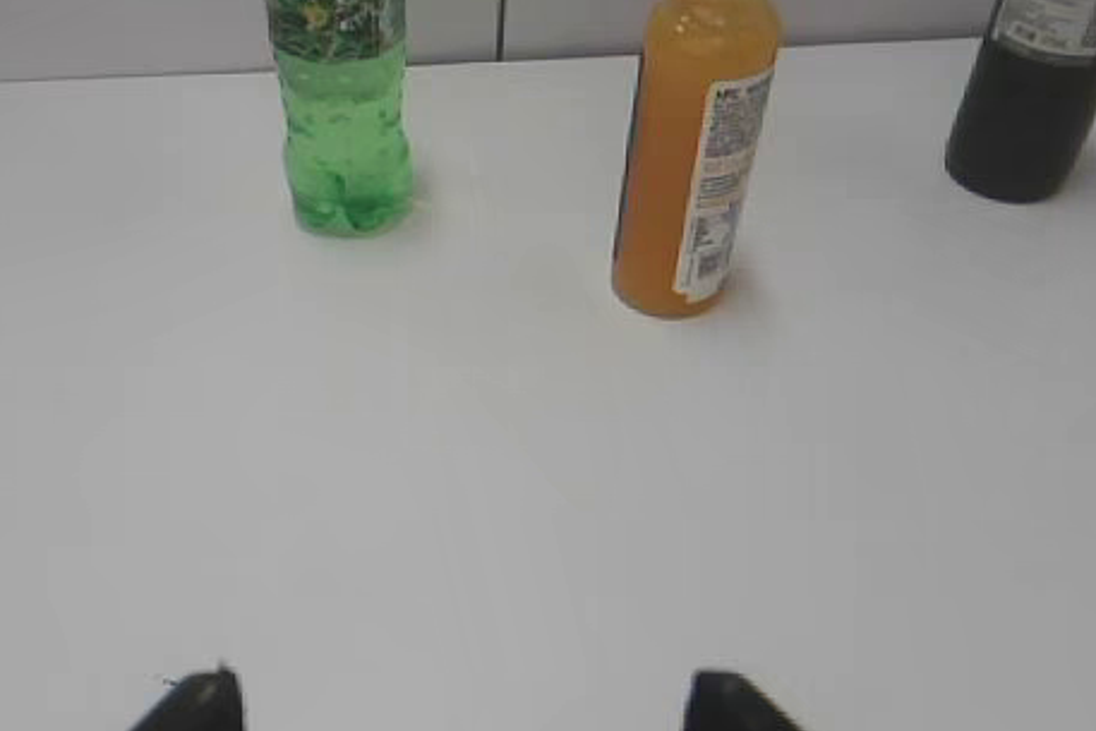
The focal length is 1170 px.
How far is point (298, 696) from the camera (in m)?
0.38
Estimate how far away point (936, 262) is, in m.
0.55
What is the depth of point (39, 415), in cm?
46.7
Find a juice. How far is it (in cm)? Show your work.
Location: (691, 159)
Endpoints: (635, 95), (759, 122)
Apparent size = √((759 - 635)² + (122 - 95)²) = 127 px
True size ≈ 4.8 cm
Depth = focal length × true size / apparent size = 1170 × 4.8 / 127 = 44.2 cm
